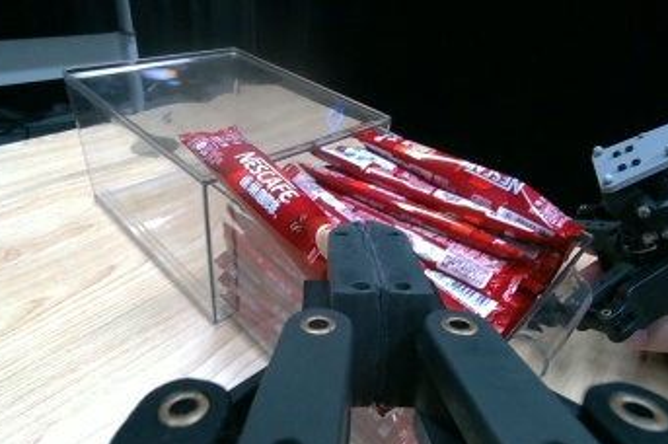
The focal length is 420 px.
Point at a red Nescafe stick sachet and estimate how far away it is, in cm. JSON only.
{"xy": [501, 191], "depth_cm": 23.6}
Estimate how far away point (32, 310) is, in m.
0.27
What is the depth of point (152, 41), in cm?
186.5
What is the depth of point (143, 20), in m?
1.80
